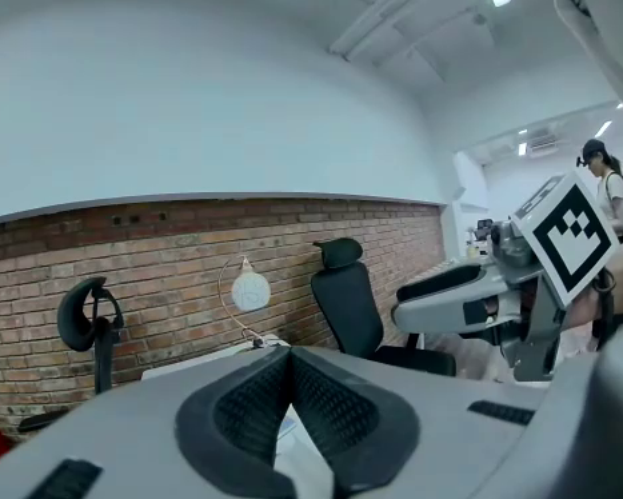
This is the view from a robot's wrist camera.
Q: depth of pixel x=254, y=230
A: 95.3 centimetres
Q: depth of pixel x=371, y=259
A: 149.0 centimetres
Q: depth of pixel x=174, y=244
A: 72.3 centimetres
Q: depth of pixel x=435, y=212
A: 245.3 centimetres
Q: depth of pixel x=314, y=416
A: 8.0 centimetres
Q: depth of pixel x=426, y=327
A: 15.0 centimetres
